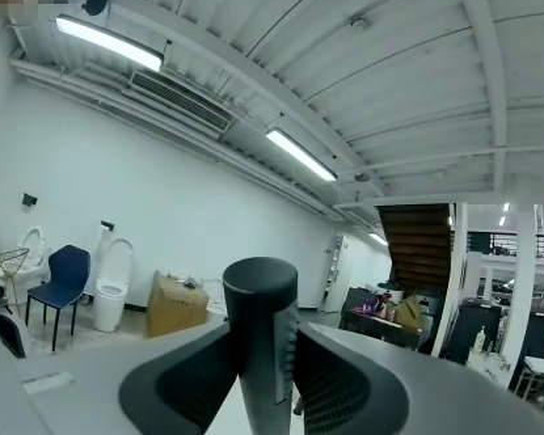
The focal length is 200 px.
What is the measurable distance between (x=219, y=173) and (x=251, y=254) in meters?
1.499

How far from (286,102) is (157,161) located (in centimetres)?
196.7

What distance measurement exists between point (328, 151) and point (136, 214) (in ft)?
9.169

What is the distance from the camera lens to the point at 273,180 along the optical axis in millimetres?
3264

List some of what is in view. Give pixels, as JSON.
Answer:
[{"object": "handle", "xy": [260, 346]}]

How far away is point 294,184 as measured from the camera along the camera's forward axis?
13.005 ft

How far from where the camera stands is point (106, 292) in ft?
5.401

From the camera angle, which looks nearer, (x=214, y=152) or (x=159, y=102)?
(x=159, y=102)

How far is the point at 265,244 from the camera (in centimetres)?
367.4

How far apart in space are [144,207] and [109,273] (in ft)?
3.244

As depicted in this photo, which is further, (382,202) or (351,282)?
(351,282)

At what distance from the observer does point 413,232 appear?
3.370m

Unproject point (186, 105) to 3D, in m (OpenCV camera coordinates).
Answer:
(-0.998, -1.334, 2.090)

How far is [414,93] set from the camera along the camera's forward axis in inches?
54.76

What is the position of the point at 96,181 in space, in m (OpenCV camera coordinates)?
(-2.306, -0.504, 2.102)

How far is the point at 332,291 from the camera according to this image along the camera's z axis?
4.776 metres

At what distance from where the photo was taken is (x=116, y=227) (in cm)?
225.3

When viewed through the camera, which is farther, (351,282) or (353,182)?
(351,282)
